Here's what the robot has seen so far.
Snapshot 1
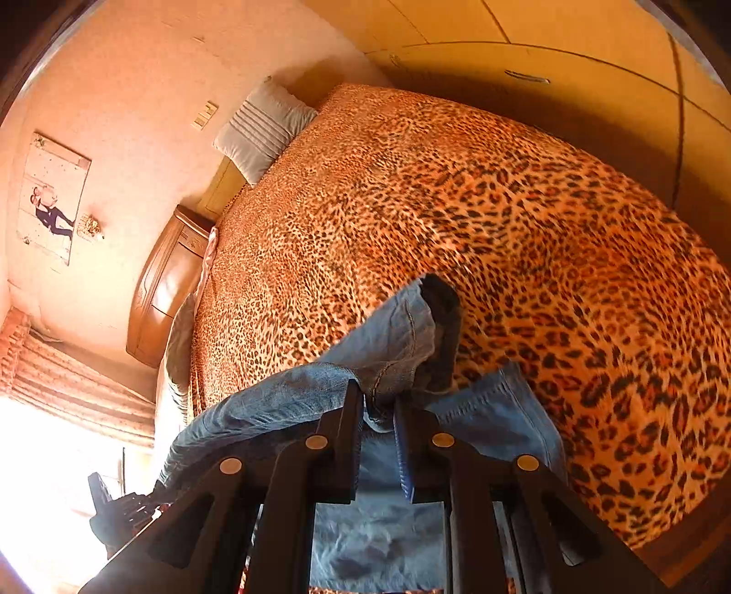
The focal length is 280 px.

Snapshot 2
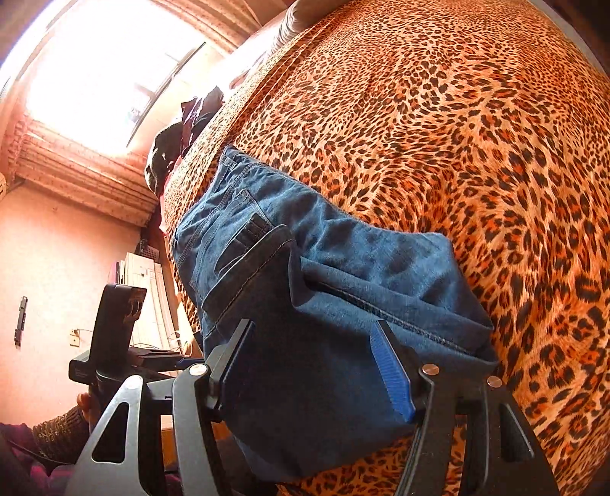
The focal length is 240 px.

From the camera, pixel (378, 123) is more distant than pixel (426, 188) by 0.05 m.
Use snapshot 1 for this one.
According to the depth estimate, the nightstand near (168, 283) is 1.75 m from the camera.
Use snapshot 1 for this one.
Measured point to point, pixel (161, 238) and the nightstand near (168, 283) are 0.38 m apart.
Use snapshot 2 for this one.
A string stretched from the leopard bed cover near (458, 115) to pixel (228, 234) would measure 0.28 m.
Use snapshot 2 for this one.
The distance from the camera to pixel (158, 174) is 1.05 m.
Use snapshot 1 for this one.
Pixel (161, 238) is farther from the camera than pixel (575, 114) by 1.16 m.
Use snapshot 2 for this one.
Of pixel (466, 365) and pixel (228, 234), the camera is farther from pixel (228, 234).
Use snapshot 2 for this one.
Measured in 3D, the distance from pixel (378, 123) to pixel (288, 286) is 0.20 m.
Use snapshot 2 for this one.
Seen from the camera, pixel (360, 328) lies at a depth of 0.14 m.
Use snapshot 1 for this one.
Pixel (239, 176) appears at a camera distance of 1.49 m.
